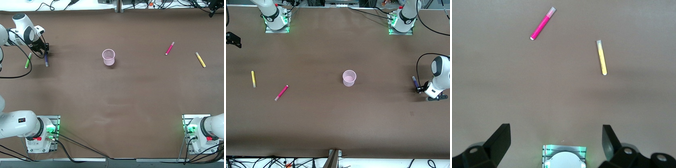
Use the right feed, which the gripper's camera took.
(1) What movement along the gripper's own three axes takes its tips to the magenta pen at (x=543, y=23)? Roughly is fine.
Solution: 7 cm left, 18 cm up, 40 cm forward
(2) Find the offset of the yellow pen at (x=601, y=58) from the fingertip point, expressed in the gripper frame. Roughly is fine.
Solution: 14 cm right, 6 cm up, 42 cm forward
